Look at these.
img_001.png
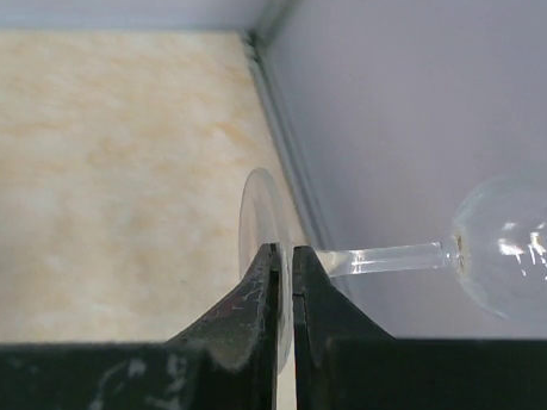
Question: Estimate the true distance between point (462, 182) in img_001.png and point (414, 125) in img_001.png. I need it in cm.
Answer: 8.4 centimetres

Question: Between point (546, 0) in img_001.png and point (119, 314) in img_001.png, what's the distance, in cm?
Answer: 49.2 centimetres

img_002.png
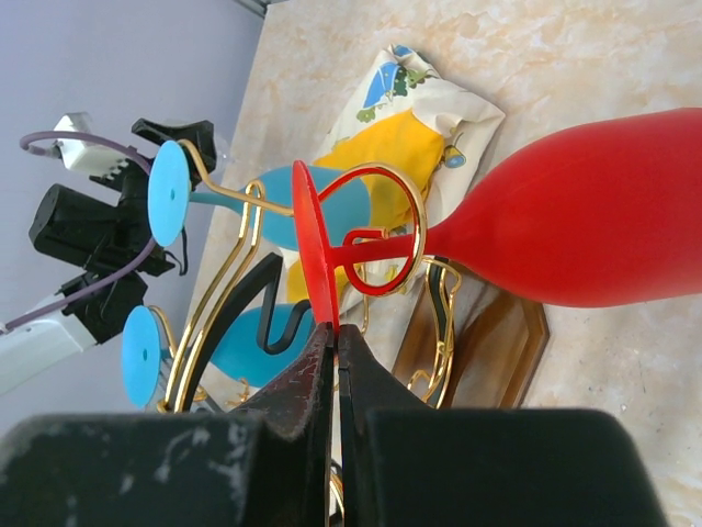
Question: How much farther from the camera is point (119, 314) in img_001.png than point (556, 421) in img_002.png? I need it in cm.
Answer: 47.7 centimetres

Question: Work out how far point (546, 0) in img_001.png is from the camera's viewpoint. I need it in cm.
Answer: 33.5 centimetres

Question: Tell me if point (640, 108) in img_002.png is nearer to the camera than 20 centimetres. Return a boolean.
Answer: false

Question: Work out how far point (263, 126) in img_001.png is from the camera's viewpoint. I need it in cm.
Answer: 66.5 centimetres

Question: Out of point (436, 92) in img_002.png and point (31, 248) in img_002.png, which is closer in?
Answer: point (436, 92) in img_002.png

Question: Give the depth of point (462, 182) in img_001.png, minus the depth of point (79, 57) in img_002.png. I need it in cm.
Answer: -23.5 centimetres

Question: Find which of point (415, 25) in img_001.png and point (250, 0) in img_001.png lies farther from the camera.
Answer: point (250, 0) in img_001.png

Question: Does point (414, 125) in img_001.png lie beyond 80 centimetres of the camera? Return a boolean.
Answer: false

